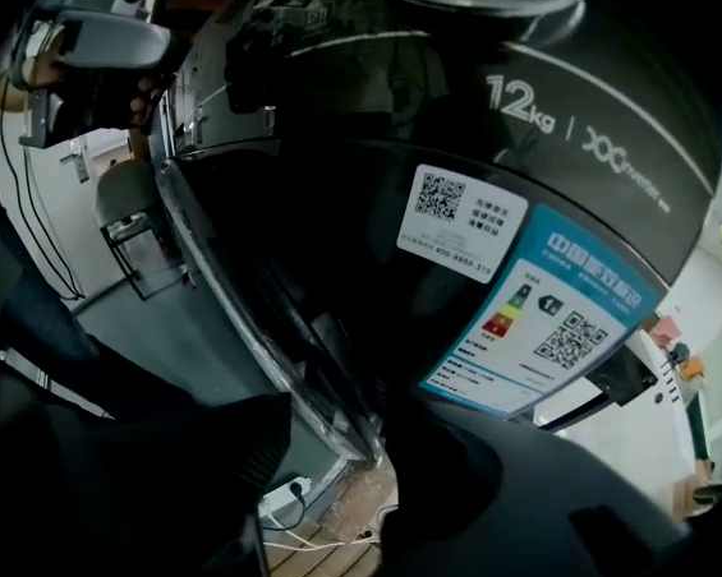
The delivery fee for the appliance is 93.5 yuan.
How far is the spot at (390, 222) from where the picture was taken? (Unit: m)
Answer: The spot at (390, 222) sits about 0.07 m away.
Next: the spot at (371, 241) or the spot at (197, 351), which is closer to the camera?
Answer: the spot at (371, 241)
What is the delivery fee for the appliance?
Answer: The delivery fee for the appliance is 93.5 yuan.
What's the extra depth of the spot at (463, 384) beyond the spot at (433, 171)? (Unit: m)
Answer: Just about 0.03 m.
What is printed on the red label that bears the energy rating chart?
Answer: The label is blue, not red; it bears Chinese text and a QR code.
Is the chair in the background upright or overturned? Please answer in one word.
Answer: Upright
Give me the depth of the white sticker @ (460, 227). (Unit: m)
Answer: Maybe 0.06 m.
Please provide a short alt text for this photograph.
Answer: A wide-angle view of a dark appliance bearing printed labels, with a room and a chair in the background.
